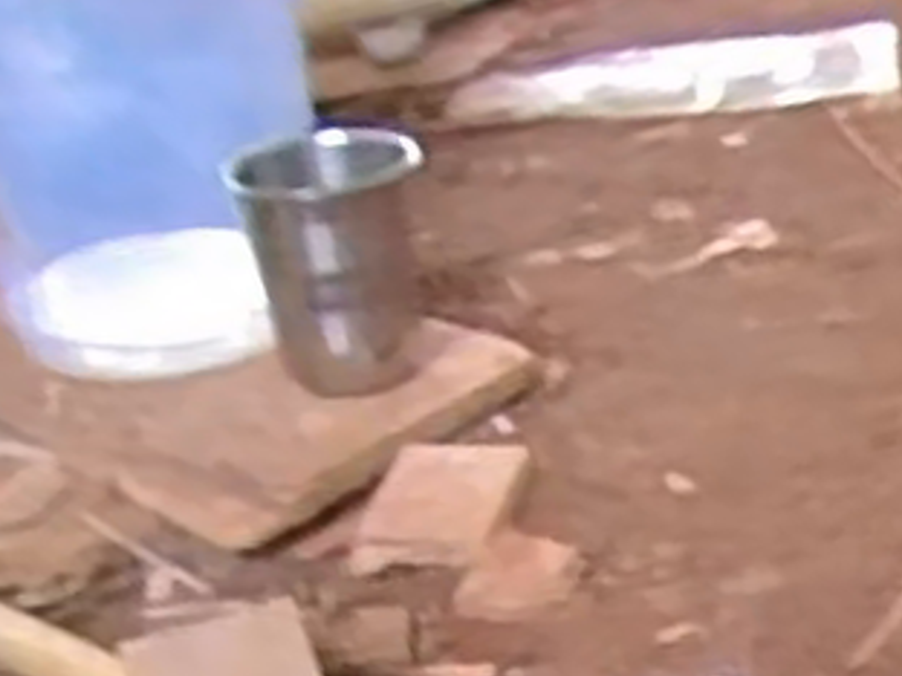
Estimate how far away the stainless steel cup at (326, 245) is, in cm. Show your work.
Endpoints: (329, 126), (329, 398)
True size ≈ 11.2 cm
Size in pixels = 398 - 126 = 272 px
Focal length ≈ 1970 px
Depth = focal length × true size / size in pixels = 1970 × 11.2 / 272 = 81.1 cm
